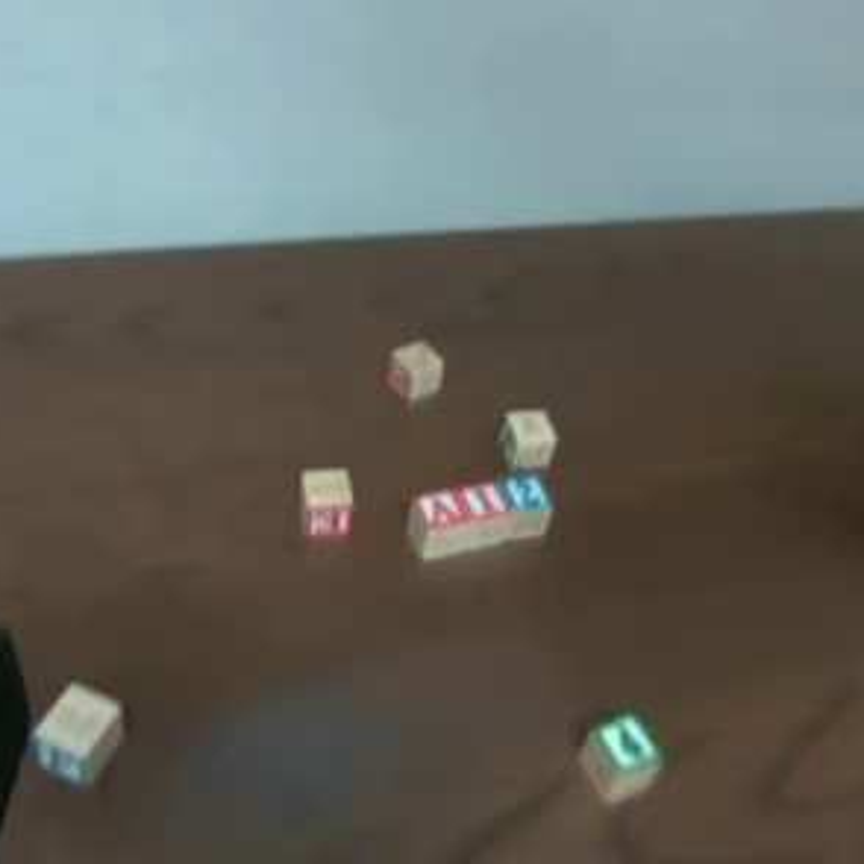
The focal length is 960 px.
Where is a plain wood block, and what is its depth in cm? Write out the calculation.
Position in the image: (77, 733)
Endpoints: (51, 771), (108, 696)
Apparent size = √((108 − 51)² + (771 − 696)²) = 94 px
Real size ≈ 4.4 cm
Depth = focal length × real size ÷ apparent size = 960 × 4.4 ÷ 94 = 44.9 cm
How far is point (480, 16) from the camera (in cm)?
84.6
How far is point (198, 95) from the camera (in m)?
0.802
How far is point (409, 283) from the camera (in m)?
0.857
